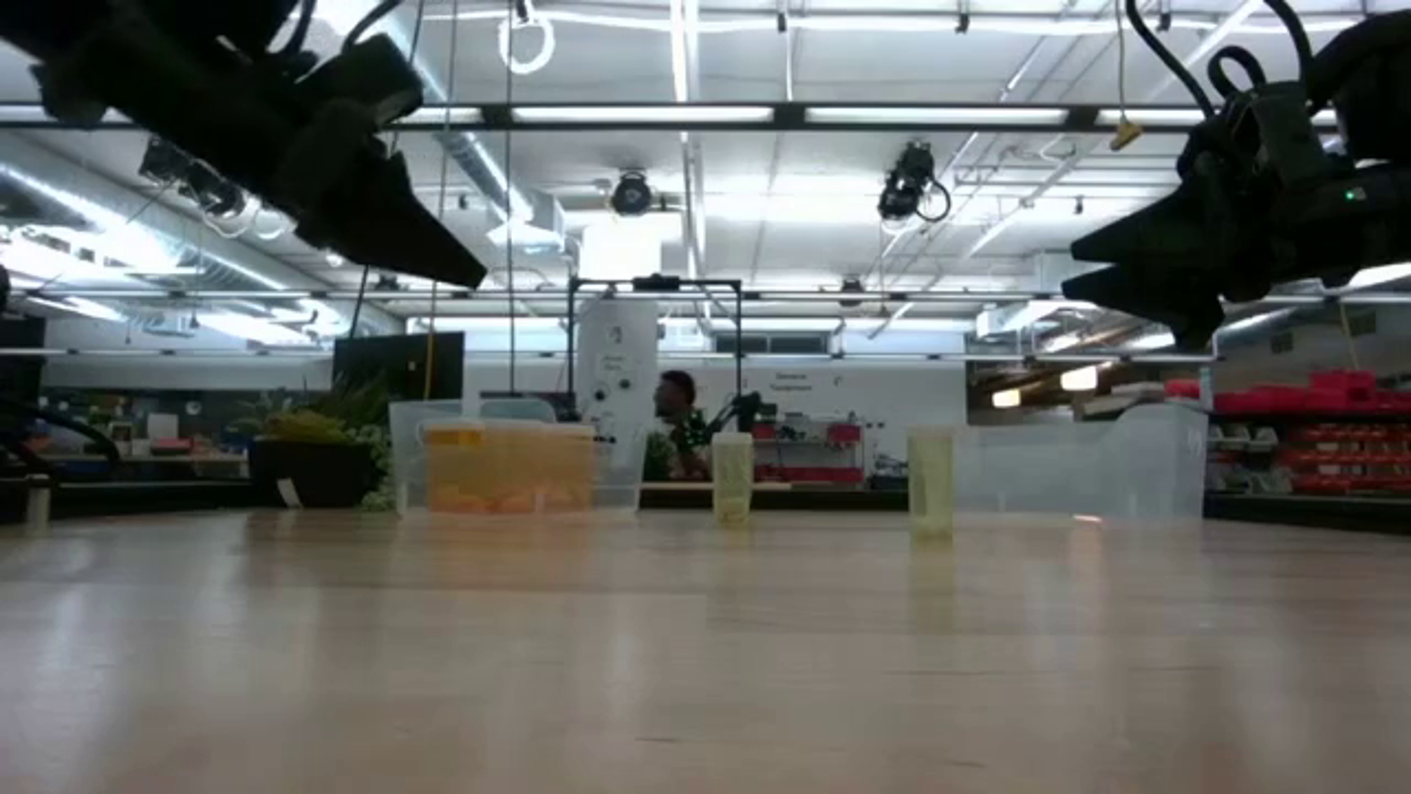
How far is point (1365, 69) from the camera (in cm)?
39.3
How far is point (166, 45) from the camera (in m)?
0.352
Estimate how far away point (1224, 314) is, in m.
0.457
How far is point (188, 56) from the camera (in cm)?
35.6
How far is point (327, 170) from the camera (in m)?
0.320
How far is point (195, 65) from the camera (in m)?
0.356
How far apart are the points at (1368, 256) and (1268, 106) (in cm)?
11.3
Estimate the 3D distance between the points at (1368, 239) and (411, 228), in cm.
50.6
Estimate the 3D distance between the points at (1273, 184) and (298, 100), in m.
0.478
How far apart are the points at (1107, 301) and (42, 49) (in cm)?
60.7
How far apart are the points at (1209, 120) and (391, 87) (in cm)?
47.0
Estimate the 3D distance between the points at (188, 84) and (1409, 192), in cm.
62.1
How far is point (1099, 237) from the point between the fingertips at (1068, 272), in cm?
3.3
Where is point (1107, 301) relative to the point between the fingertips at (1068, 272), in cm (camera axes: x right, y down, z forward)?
2.9, 1.7, 0.9
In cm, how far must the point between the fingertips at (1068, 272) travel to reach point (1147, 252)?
5.1
